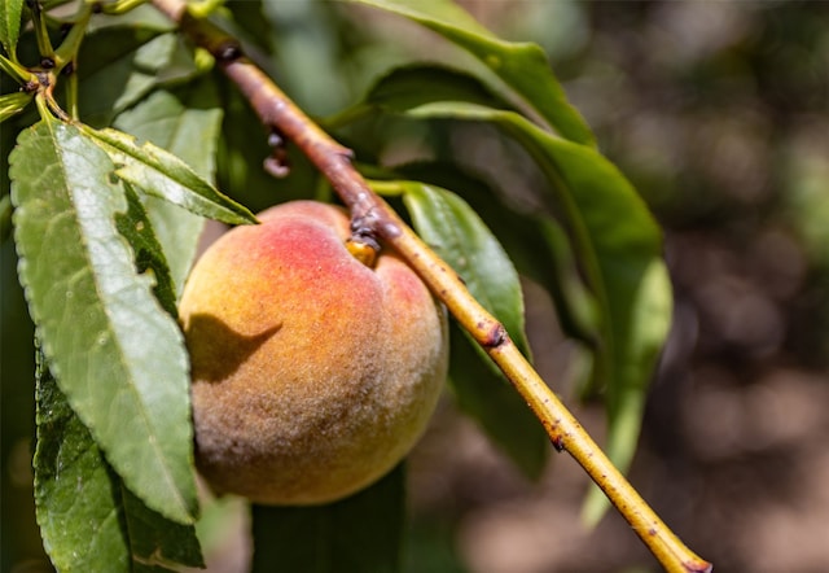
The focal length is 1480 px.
[request] Tell me the distance from the camera to the ripe peach at pixel 306,359. Measure in mm. Answer in JSON.
[reply] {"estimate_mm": 296}
[request] For this image, determine the depth of the narrow leaf at pixel 104,315. Measure in mm. Answer in JSON.
[reply] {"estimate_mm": 263}
[request] Give me the range from the camera to the sunlit leaf at pixel 602,259. Measure in mm. Answer in JSON.
[reply] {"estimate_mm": 381}
[request] Quick sanity check: the point at 433,336 more than 220 millimetres out from the camera? Answer in JSON.
[reply] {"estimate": true}
